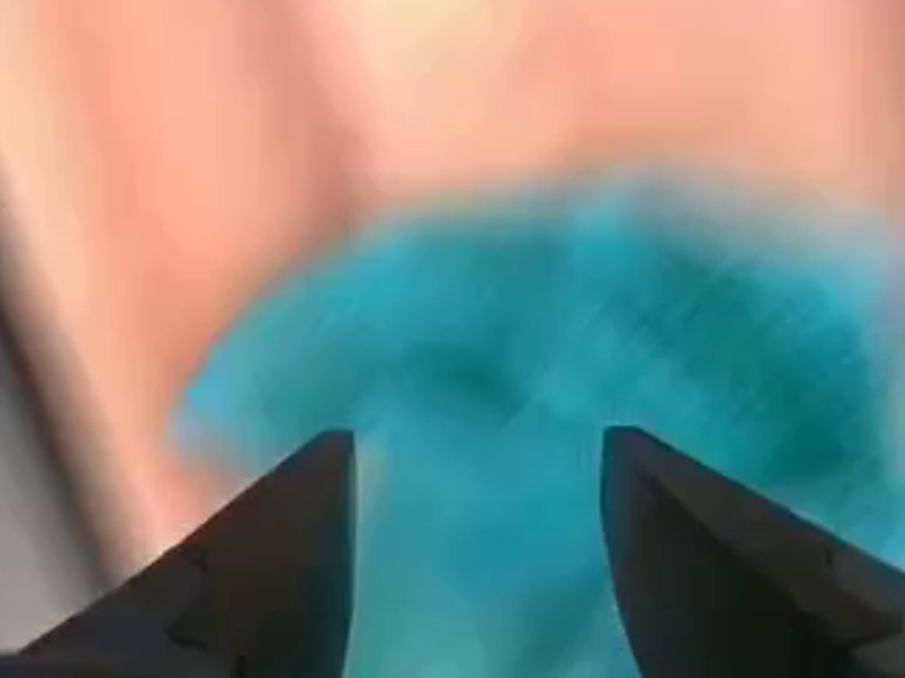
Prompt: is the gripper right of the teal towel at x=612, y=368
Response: nope

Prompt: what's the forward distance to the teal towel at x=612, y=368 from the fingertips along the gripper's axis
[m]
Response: around 0.058 metres

